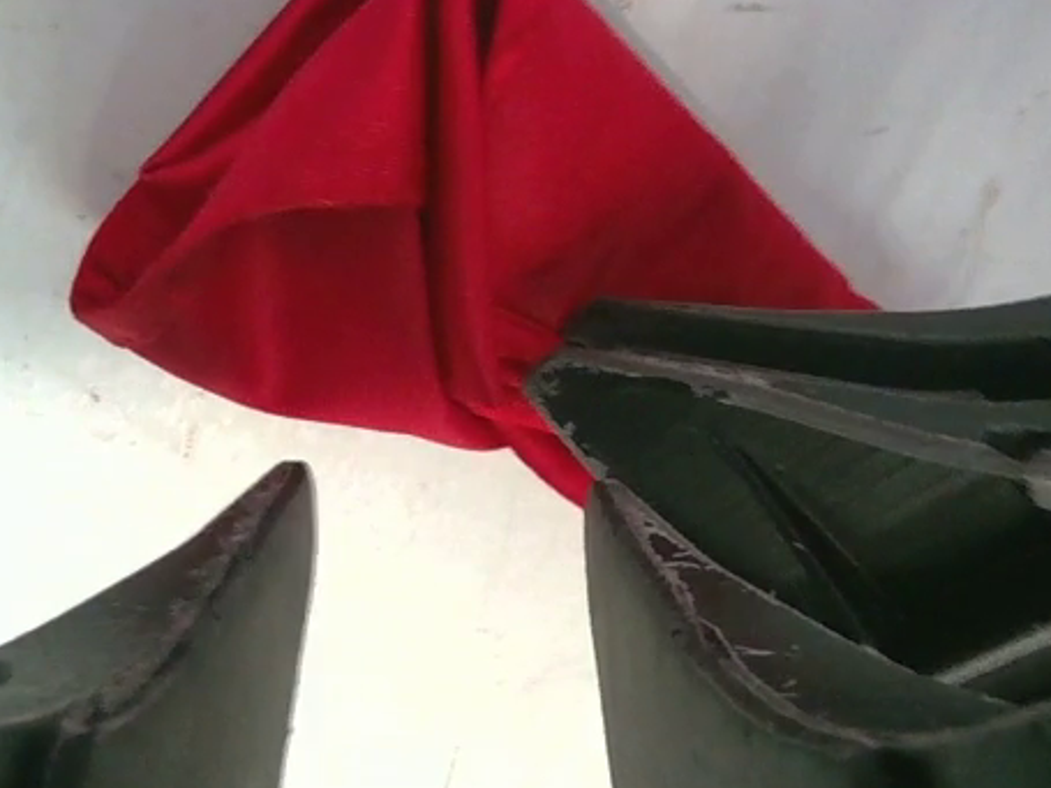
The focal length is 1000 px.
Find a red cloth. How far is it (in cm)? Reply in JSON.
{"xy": [442, 172], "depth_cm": 16.1}
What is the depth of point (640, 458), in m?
0.18
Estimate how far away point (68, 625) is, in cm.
9.1
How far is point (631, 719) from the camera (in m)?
0.11
